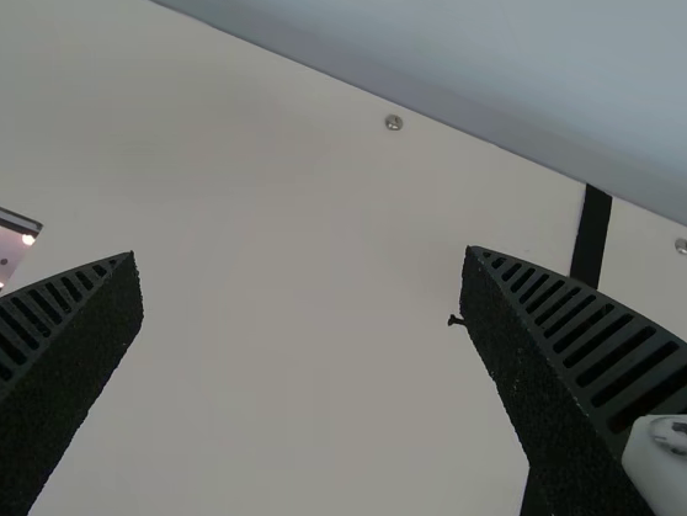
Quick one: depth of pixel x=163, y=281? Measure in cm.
31.5 cm
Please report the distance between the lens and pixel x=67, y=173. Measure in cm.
32.7 cm
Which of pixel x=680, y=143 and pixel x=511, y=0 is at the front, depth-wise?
Pixel x=511, y=0
